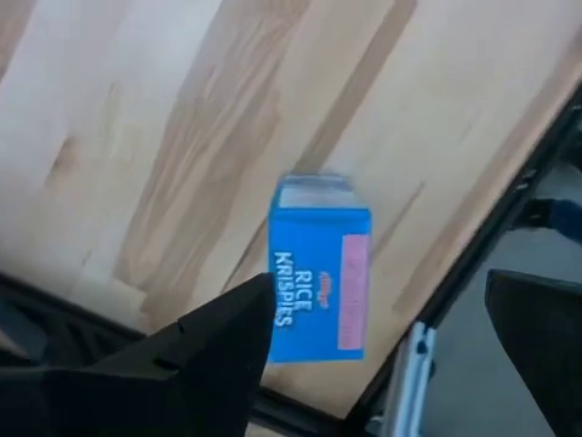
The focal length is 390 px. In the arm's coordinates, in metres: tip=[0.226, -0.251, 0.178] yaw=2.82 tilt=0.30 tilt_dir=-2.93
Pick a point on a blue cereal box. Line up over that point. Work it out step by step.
Blue cereal box: pixel (320, 214)
Spot straight below the gripper: (337, 245)
Error right in the image ~ -0.006 m
Error up in the image ~ 0.013 m
Image right, in the arm's axes = (cos(yaw), sin(yaw)) = (cos(2.82), sin(2.82)) = (-0.949, 0.316)
Image up, in the arm's axes = (-sin(yaw), cos(yaw)) = (-0.316, -0.949)
Move = error right * image right + error up * image up = -0.006 * (-0.949, 0.316) + 0.013 * (-0.316, -0.949) = (0.002, -0.014) m
Goal = tip + move = (0.226, -0.251) + (0.002, -0.014) = (0.228, -0.265) m
Length of the move = sqrt(0.002**2 + (-0.014)**2) = 0.014 m
Lined up already (within 0.02 m)? 0.014 < 0.02, so yes
